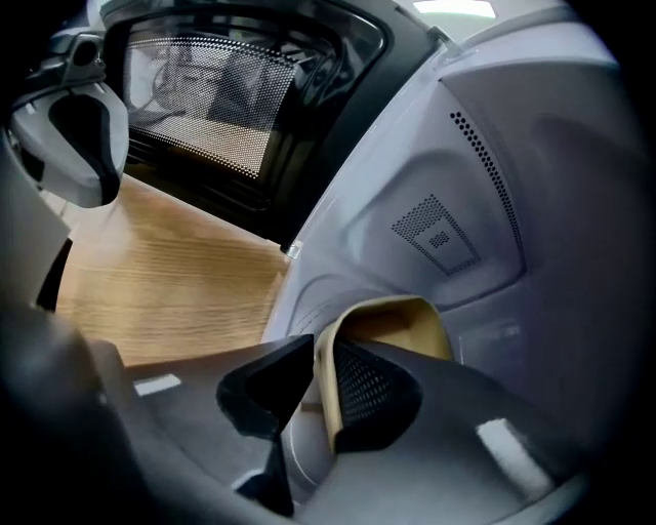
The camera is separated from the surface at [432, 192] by 0.113 m.
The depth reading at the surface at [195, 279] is 0.138 m.
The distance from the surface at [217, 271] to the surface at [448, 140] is 0.231 m.
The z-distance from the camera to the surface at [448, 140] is 0.063 m.
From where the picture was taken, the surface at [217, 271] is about 0.155 m away.
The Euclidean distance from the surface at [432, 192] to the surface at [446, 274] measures 0.140 m.
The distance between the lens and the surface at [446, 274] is 0.192 m.
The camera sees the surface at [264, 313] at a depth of 0.163 m.
